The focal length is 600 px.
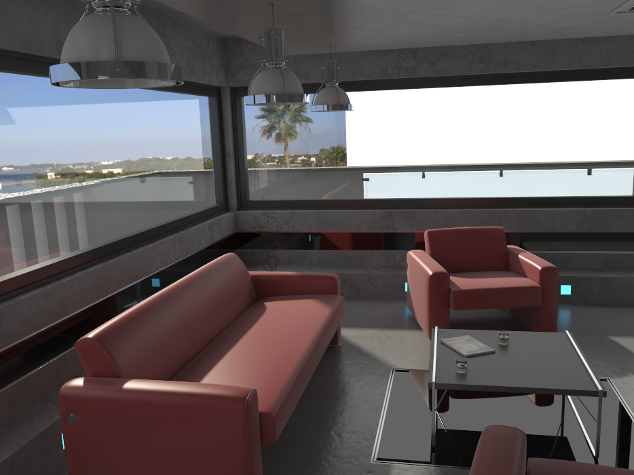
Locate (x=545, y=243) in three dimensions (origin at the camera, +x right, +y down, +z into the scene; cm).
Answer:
(256, 7, 673)

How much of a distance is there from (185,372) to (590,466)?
2306 millimetres

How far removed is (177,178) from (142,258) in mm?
1292

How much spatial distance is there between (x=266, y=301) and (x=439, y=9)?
269 centimetres

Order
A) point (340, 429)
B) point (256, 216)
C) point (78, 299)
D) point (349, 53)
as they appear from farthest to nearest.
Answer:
point (256, 216) > point (349, 53) > point (78, 299) > point (340, 429)

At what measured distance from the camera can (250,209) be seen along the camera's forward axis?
750 centimetres

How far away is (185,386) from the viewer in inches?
119

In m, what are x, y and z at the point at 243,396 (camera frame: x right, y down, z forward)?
(-0.36, 0.77, 2.92)

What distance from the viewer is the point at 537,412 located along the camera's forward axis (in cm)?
403

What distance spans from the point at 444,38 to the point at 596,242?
3065 mm

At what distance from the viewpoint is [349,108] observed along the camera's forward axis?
5.21m

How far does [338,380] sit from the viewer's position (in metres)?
4.67

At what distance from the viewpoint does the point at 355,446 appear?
12.1ft

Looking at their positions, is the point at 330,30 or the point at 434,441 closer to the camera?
the point at 434,441

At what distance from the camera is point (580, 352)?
3930 millimetres

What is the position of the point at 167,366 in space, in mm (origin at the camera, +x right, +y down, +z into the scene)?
(-908, 785, 3654)

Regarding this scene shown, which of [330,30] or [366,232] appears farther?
[366,232]

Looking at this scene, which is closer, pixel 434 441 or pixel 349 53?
pixel 434 441

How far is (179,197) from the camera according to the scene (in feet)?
20.5

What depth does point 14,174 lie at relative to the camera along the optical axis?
3.87m

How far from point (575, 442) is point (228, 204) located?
4.92 metres

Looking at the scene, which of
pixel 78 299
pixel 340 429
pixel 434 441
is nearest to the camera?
pixel 434 441

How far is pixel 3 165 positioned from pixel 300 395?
2.32m
